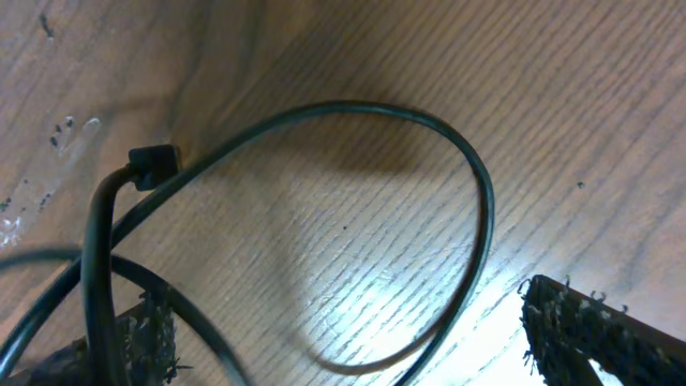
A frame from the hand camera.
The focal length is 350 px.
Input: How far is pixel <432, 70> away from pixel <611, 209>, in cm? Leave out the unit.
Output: 9.6
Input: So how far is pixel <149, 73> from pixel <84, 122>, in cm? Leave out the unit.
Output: 3.9
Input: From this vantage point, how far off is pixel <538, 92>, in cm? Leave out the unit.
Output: 14.2
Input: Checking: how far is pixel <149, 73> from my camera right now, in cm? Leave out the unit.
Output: 15.3
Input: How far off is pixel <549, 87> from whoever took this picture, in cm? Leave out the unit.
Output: 14.1
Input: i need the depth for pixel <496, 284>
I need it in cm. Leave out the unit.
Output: 15.4
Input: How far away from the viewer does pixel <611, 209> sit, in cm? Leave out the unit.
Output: 14.6
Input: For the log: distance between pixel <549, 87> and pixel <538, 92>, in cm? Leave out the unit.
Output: 0.5
